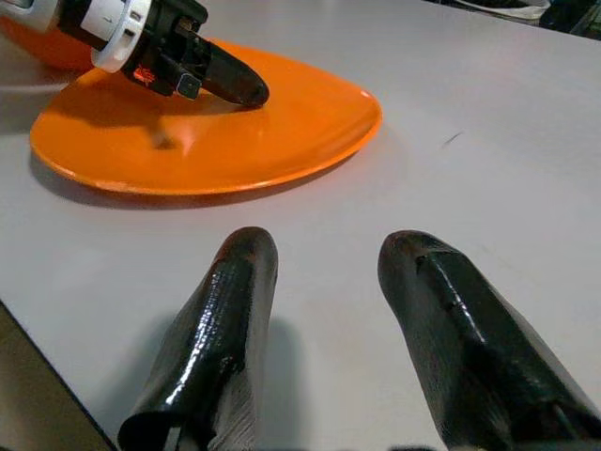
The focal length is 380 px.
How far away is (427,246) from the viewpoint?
8.1cm

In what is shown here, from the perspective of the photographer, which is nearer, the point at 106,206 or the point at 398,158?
the point at 106,206

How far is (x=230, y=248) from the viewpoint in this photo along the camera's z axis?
0.270ft

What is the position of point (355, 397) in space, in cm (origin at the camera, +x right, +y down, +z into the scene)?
(1.9, 6.0, 12.9)

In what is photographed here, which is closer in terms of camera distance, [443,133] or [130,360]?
[130,360]

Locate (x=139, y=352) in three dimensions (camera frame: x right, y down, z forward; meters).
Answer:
(-0.059, 0.048, 0.138)

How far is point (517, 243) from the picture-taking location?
0.644 feet

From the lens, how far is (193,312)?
65 mm

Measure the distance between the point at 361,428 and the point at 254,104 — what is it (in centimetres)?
23.3

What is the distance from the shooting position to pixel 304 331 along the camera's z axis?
0.482 ft

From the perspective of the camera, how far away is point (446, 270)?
72 mm

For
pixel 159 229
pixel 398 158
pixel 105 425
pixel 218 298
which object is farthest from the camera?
pixel 398 158

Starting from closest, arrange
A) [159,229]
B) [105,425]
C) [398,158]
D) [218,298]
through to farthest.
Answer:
[218,298], [105,425], [159,229], [398,158]

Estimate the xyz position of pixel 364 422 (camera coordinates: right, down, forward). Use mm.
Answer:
(21, 66, 124)

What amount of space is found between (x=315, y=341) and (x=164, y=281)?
70 millimetres

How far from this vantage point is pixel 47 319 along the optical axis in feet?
0.48

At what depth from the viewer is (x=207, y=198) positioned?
0.676ft

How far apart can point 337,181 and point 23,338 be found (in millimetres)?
165

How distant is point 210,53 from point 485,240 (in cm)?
20.2

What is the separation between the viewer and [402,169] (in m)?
0.24

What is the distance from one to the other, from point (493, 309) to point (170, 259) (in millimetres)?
142

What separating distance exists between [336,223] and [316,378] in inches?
3.36

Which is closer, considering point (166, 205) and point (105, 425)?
point (105, 425)
